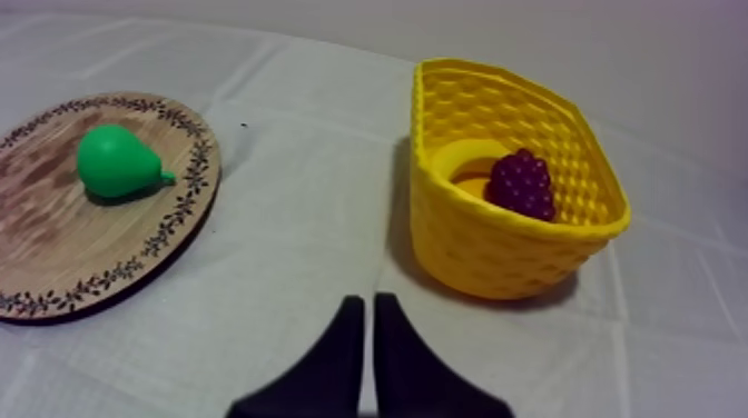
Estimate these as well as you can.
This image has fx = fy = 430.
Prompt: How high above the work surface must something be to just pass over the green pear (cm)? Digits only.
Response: 5.5

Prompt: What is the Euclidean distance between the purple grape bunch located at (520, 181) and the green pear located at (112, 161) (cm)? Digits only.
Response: 35.5

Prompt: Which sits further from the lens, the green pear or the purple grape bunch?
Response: purple grape bunch

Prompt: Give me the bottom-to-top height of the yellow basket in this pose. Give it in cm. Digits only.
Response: 10.5

